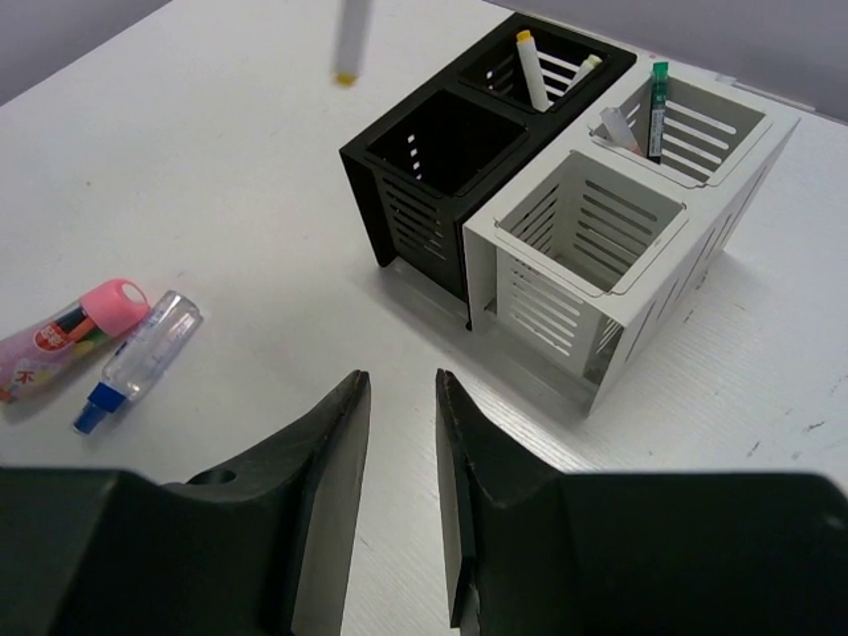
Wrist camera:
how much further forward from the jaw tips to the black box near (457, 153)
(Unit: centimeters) 27 cm forward.
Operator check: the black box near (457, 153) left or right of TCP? Looks like right.
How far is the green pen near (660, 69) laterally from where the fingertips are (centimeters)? It's 16 cm right.
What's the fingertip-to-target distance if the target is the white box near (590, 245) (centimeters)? approx 26 cm
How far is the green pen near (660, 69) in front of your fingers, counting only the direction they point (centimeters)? The green pen near (660, 69): 26 cm.
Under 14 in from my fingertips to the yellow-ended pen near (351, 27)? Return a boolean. True
